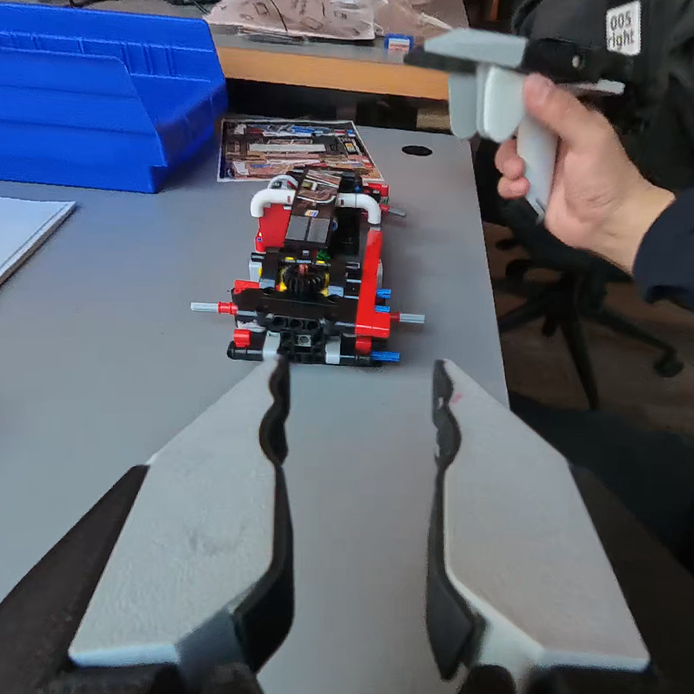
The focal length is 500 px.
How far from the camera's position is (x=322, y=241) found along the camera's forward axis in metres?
0.27

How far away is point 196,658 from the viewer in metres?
0.06

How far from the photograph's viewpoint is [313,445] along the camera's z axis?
9.22 inches

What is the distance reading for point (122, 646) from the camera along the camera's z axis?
60 mm

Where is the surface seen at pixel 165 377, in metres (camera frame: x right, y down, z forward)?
(-0.097, 0.019, 0.270)

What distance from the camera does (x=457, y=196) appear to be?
49.5 cm

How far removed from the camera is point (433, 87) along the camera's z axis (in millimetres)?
628

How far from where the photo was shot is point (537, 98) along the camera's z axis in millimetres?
364

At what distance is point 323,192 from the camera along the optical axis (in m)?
0.30

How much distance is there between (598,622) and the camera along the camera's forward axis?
61 millimetres

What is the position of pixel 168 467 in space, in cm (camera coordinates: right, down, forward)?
(-3.3, 2.3, 9.1)
